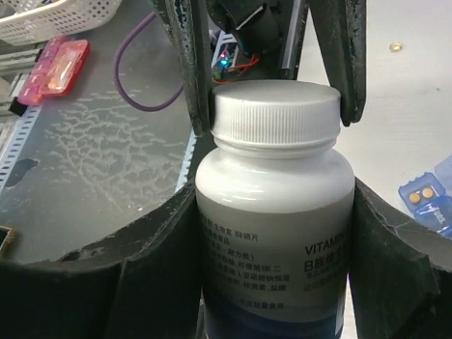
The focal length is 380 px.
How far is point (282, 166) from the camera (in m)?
0.100
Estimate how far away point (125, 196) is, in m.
0.509
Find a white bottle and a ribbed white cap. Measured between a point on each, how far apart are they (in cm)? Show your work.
White bottle: at (274, 186), depth ≈ 9.8 cm
Ribbed white cap: at (259, 113), depth ≈ 9.6 cm
Difference in the image plane ≈ 1.9 cm
Depth difference = 9.8 − 9.6 = 0.2 cm
Straight-line distance = √(difference in the image plane² + depth difference²) = √(1.9² + 0.2²) = 1.9 cm
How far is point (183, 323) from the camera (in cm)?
10.2
